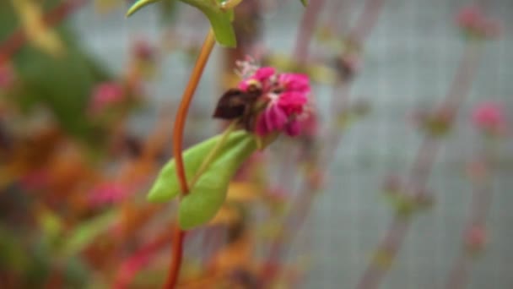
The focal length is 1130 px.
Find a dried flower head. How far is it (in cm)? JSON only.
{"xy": [267, 101], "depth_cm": 14.9}
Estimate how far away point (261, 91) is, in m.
0.152
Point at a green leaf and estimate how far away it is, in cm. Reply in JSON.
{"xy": [191, 166], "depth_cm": 16.4}
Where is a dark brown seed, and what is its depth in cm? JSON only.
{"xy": [235, 103], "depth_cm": 15.1}
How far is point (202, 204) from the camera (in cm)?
15.6
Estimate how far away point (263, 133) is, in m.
0.152
